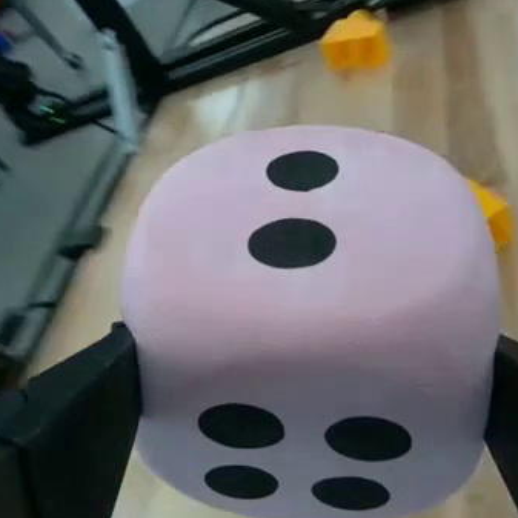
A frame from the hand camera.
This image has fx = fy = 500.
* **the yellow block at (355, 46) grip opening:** 6 centimeters
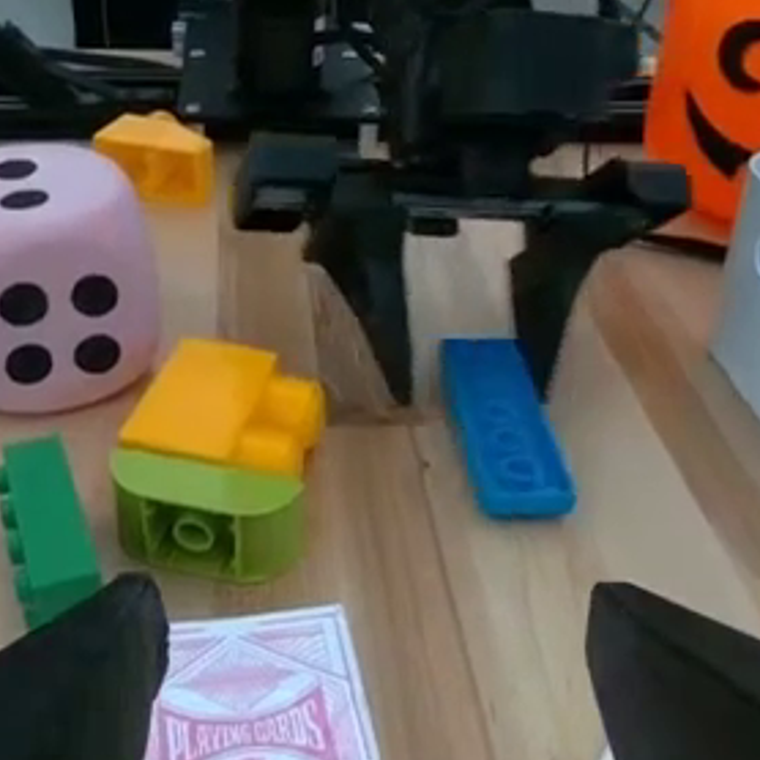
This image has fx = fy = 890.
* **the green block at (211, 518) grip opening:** 4 centimeters
